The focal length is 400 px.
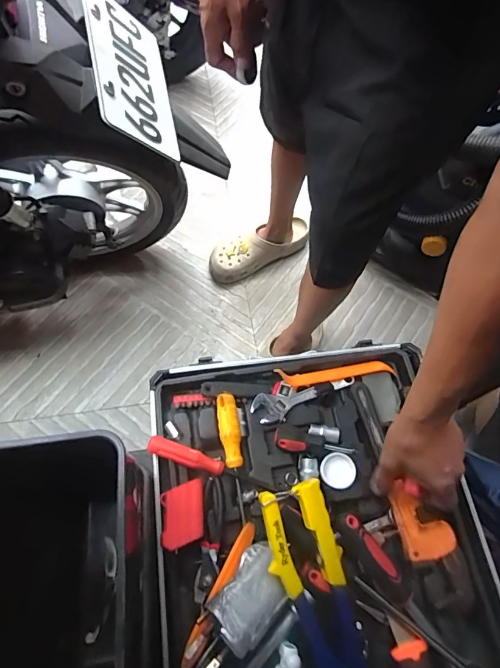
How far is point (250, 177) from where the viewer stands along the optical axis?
1.266 meters

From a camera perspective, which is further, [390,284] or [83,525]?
[390,284]

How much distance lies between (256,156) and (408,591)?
1186 millimetres

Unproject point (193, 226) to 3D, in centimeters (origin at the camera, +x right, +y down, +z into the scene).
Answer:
(-15.3, -29.4, 110.1)

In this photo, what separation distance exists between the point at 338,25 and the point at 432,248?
1.995 ft

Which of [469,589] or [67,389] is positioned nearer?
[469,589]

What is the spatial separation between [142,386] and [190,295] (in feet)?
0.845

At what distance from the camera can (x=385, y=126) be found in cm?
41.6

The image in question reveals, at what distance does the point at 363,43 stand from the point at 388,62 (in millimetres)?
35

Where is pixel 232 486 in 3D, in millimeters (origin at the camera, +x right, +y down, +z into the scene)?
(-21, 183, 480)

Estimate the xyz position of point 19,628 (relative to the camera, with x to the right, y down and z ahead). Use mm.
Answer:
(-284, 362, 490)

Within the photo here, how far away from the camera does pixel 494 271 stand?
0.295 meters

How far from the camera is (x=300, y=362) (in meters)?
0.541

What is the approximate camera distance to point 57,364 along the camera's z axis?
2.967 ft

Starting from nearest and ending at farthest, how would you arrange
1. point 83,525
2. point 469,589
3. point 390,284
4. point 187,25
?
point 469,589
point 83,525
point 390,284
point 187,25

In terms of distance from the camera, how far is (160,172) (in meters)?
0.747

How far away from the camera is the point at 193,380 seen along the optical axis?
52.8 cm

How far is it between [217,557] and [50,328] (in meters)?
0.711

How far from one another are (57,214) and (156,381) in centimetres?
41.2

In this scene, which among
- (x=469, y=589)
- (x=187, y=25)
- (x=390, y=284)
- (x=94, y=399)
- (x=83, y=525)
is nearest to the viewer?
(x=469, y=589)

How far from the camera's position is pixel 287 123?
59.6 centimetres

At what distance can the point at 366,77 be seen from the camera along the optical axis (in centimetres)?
40.8
